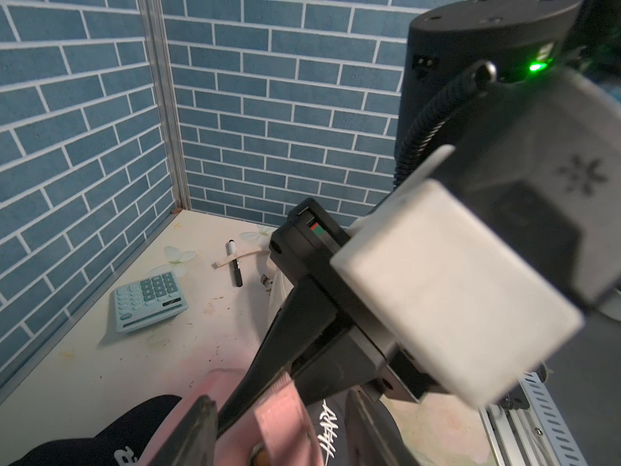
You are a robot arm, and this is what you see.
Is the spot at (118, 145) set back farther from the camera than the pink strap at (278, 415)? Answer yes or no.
Yes.
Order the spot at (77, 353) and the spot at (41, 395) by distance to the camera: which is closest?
The spot at (41, 395).
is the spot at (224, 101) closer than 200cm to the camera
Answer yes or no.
Yes.
